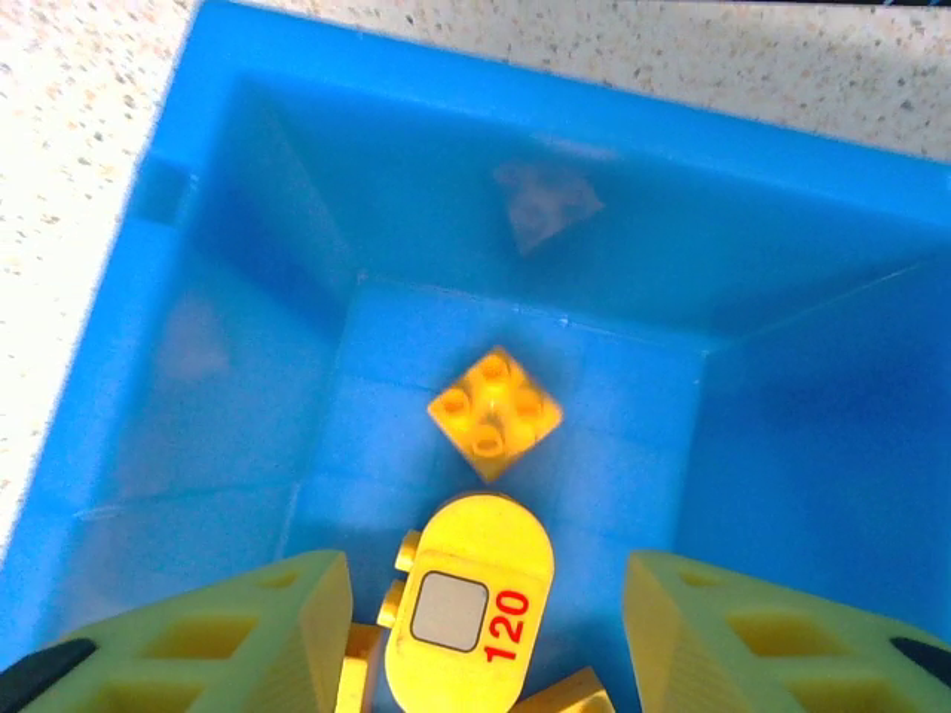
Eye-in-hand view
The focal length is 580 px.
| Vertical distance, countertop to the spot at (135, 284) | 11cm |
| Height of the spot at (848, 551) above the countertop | 8cm |
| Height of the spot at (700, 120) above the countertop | 11cm |
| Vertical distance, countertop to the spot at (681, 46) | 0cm |
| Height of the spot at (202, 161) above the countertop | 11cm |
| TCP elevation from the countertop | 11cm |
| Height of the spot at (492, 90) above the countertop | 11cm |
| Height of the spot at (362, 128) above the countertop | 10cm |
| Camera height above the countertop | 20cm |
